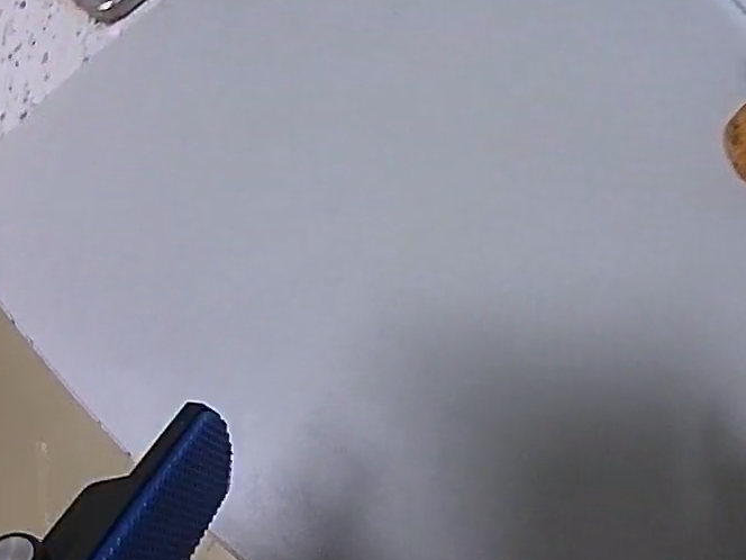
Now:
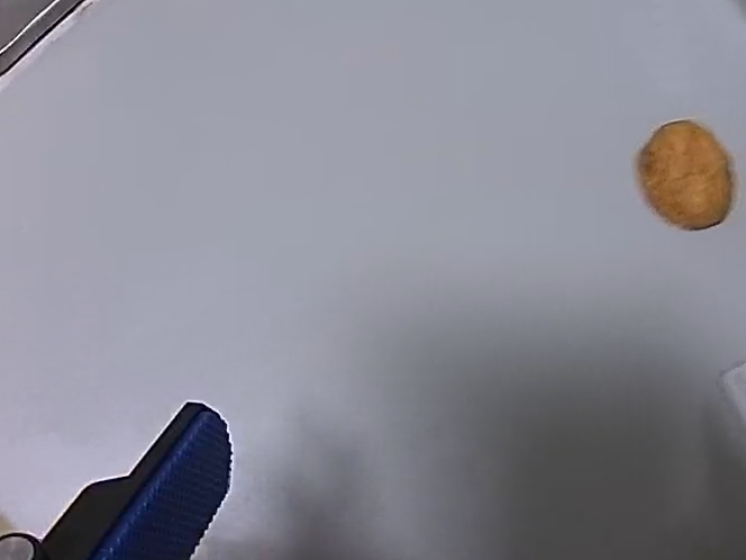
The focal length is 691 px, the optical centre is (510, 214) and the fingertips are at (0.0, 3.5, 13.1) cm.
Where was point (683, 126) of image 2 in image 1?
out of view
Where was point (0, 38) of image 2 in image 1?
out of view
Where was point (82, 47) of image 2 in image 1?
[201, 1]
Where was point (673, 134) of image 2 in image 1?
out of view
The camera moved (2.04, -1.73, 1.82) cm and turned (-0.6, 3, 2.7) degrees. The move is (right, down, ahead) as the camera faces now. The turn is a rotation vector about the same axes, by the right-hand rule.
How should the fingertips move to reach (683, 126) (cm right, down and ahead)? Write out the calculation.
Same point in image 1: out of view, so can't triangulate
Depth by eye ≈ 21.5 cm
Right of the camera = (x - centre x) · depth / focal length = (683 - 510) · 21.5 / 691 = 5.4 cm
Down from the camera = (y - centre y) · depth / focal length = (126 - 214) · 21.5 / 691 = -2.7 cm
From the fingertips = (right, down, depth) - fingertips = (5.4, -2.7, 21.5) - (0.0, 3.5, 13.1) = (5.4, -6.2, 8.4) cm
Between the fingers? no
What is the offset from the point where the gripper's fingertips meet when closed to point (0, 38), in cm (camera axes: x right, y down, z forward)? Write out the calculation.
Same point in image 1: out of view, so can't triangulate
Depth by eye ≈ 19.4 cm
Right of the camera ≈ -18.5 cm
Down from the camera ≈ -6.4 cm
From the fingertips = (right, down, depth) - fingertips = (-18.5, -6.4, 19.4) - (0.0, 3.5, 13.1) = (-18.5, -9.9, 6.3) cm
Between the fingers? no
